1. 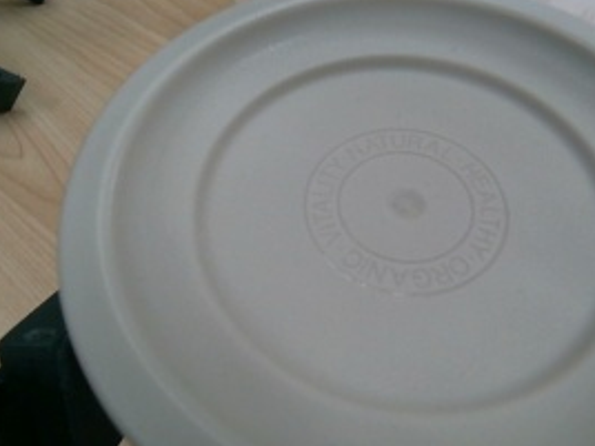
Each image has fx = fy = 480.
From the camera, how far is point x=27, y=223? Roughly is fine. 209 mm
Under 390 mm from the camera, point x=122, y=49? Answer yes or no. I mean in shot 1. yes
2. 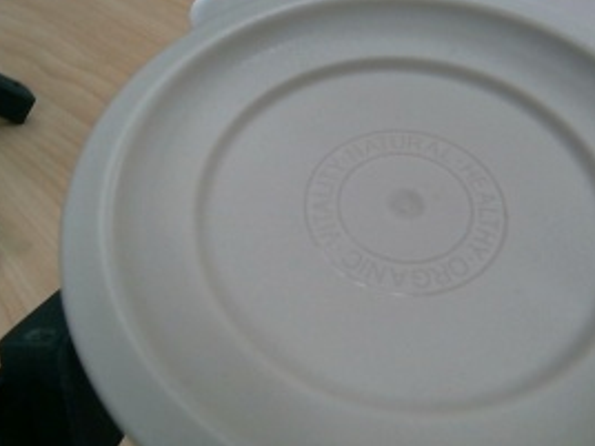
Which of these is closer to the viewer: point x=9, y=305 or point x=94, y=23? point x=9, y=305
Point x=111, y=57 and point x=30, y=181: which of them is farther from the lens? point x=111, y=57
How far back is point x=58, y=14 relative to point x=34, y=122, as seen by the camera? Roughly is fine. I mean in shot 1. 54 mm
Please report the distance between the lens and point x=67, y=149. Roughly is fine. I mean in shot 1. 233 mm
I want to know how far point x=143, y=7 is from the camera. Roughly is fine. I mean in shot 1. 297 mm
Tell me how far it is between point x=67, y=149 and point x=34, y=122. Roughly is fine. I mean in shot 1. 28 mm
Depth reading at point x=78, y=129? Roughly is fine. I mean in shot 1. 240 mm
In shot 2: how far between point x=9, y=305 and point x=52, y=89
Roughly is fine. 156 mm
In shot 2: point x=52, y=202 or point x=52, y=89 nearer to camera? point x=52, y=202
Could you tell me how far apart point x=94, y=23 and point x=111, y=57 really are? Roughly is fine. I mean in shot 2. 49 mm
